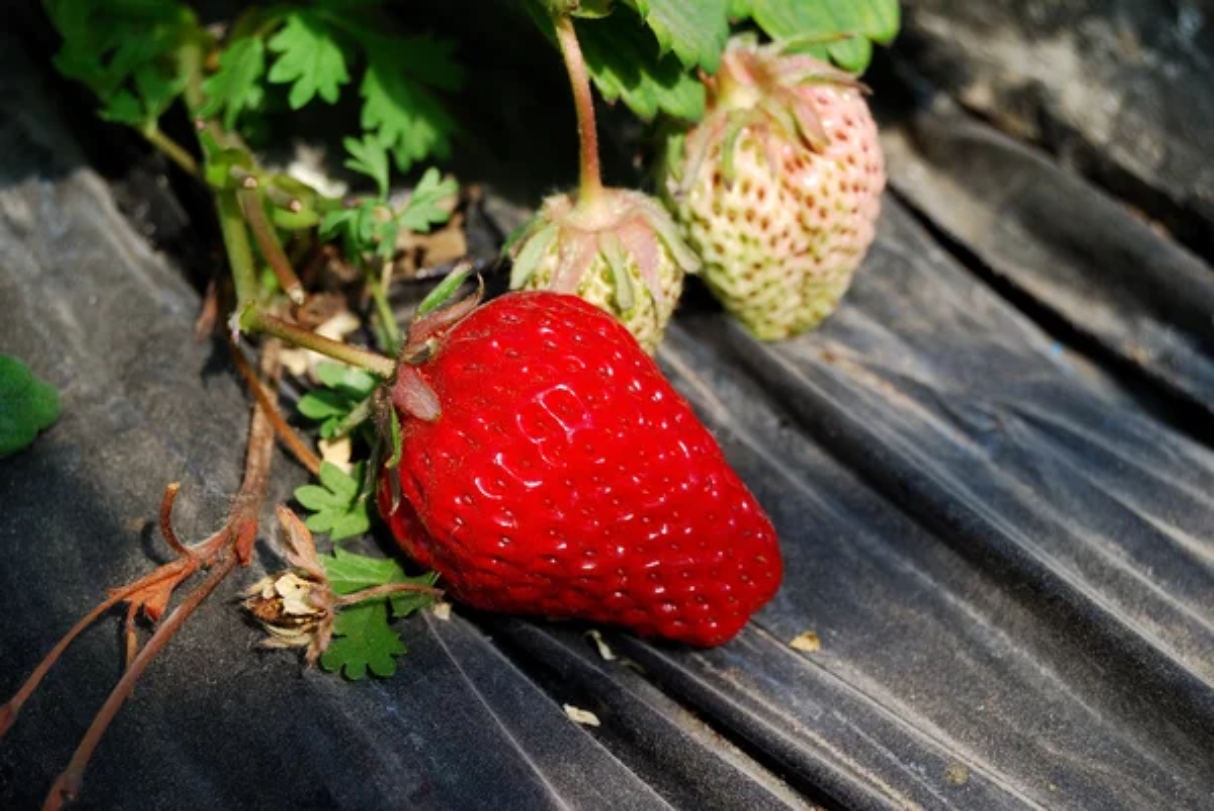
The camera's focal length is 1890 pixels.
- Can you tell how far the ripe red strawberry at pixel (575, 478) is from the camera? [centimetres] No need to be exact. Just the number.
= 21
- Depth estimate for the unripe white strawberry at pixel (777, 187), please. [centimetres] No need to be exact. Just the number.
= 25
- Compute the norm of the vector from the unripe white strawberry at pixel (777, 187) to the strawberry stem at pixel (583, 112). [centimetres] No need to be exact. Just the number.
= 3
